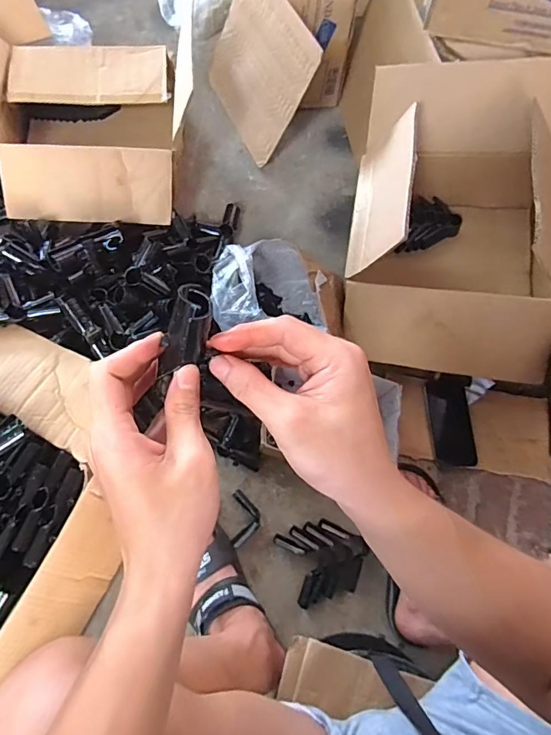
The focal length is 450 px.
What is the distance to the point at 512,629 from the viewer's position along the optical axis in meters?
0.34

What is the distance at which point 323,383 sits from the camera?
0.899 ft

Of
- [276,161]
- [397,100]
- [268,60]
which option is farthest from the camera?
[276,161]

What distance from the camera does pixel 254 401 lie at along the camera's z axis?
0.28m

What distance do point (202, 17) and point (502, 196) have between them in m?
0.80

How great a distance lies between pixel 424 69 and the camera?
0.75 metres

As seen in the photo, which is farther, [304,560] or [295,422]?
[304,560]

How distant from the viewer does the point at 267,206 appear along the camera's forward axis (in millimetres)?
943

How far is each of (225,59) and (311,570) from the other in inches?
41.71

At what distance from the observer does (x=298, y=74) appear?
82.2 cm

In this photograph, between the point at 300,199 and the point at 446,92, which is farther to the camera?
the point at 300,199

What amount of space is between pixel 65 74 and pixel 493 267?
3.034 feet

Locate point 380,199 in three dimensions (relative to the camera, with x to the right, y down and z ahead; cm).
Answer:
(16.4, -26.9, 72.8)

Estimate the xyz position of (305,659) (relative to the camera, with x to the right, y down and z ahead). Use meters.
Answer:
(0.035, 0.370, 0.608)

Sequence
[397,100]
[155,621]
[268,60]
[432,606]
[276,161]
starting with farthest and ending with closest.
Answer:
[276,161]
[268,60]
[397,100]
[432,606]
[155,621]

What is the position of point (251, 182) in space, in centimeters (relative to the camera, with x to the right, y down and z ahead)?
(-5.6, -40.4, 96.0)

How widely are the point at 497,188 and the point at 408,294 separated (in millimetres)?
339

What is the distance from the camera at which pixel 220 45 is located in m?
0.99

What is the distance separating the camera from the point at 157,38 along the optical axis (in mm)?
1075

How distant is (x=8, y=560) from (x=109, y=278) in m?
0.46

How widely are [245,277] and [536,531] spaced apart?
2.059ft

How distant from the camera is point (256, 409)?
0.28 meters

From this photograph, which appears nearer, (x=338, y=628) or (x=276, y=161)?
(x=338, y=628)
